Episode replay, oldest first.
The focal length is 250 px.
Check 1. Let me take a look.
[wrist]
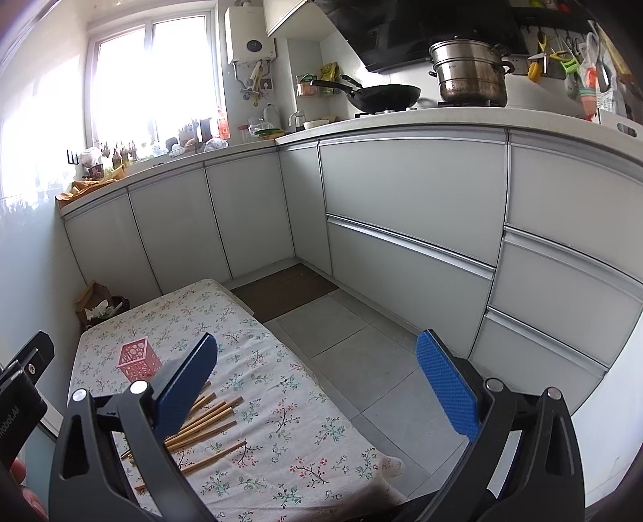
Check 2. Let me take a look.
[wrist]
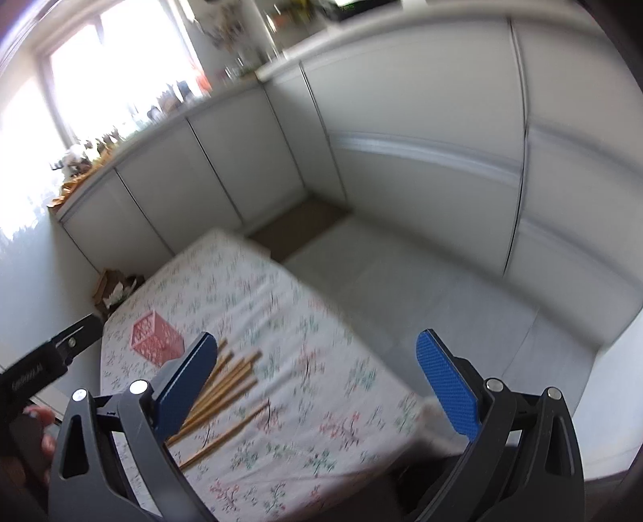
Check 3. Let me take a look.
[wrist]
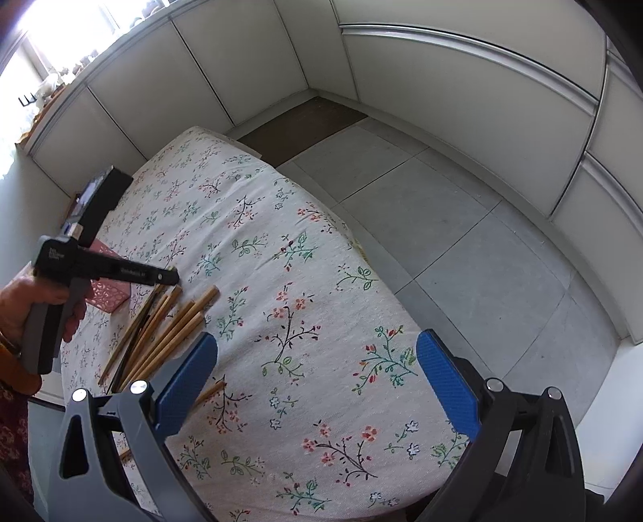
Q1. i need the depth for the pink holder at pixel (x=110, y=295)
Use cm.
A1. Approximately 27 centimetres.

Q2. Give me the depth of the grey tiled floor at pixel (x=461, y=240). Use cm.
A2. Approximately 51 centimetres.

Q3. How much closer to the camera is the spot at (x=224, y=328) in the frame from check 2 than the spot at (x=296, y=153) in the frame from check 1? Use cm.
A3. 61 centimetres.

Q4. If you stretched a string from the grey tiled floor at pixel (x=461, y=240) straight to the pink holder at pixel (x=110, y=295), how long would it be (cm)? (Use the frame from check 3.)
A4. Approximately 69 centimetres.

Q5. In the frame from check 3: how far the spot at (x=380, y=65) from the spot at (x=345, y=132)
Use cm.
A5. Approximately 32 centimetres.

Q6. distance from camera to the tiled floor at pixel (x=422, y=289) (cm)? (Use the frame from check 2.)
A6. Approximately 74 centimetres.

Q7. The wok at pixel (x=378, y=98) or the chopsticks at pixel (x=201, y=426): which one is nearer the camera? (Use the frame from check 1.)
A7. The chopsticks.

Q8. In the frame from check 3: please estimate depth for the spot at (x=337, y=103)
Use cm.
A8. Approximately 95 centimetres.

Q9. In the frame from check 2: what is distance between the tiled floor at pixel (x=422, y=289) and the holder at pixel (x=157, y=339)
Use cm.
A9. Approximately 73 centimetres.

